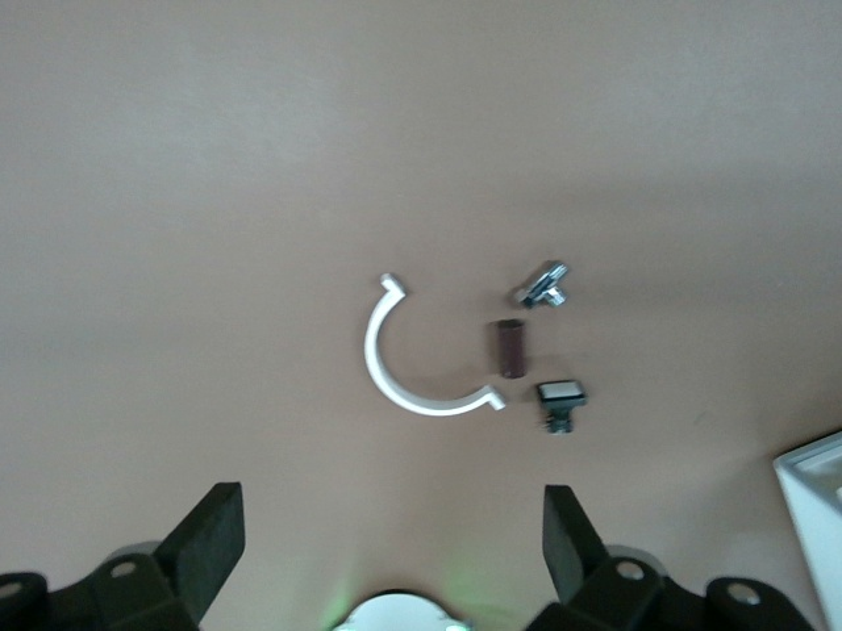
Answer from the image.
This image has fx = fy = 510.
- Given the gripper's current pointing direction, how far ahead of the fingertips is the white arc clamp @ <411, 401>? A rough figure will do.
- 41 cm
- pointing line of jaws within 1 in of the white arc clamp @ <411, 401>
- no
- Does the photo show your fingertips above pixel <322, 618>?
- yes
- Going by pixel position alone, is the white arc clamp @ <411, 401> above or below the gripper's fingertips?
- above
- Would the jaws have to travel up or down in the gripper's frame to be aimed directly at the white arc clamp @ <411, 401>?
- down
